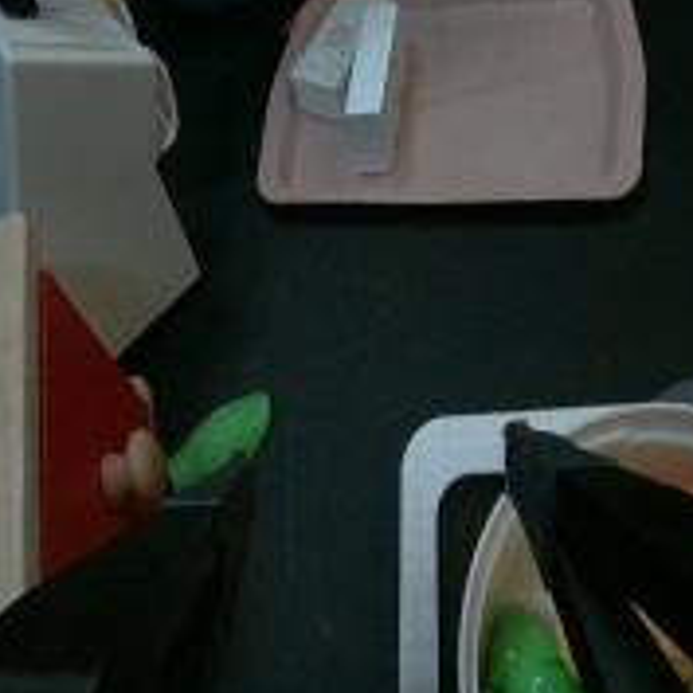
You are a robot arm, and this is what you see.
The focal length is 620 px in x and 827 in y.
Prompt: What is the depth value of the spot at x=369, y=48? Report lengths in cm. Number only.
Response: 34

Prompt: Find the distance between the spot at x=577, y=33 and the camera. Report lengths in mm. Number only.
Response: 356

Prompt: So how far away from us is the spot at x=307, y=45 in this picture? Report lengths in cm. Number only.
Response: 39

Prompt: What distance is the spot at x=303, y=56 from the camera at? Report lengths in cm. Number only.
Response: 37

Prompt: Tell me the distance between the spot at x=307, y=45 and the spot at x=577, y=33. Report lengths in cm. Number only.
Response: 16

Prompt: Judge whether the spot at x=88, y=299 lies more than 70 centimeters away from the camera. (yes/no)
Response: No.

